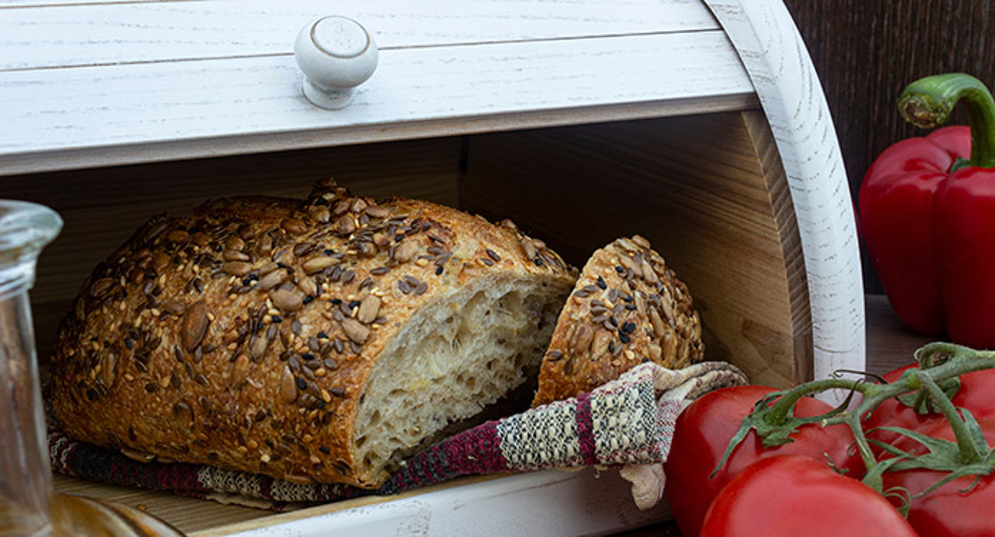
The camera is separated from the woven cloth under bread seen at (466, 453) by 24 inches.
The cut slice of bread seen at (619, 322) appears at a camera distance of 25 inches.
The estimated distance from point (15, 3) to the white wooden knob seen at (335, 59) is 5 inches.
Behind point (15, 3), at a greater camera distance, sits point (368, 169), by 14 inches.
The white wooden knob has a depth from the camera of 22 inches.
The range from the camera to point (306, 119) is 23 inches.
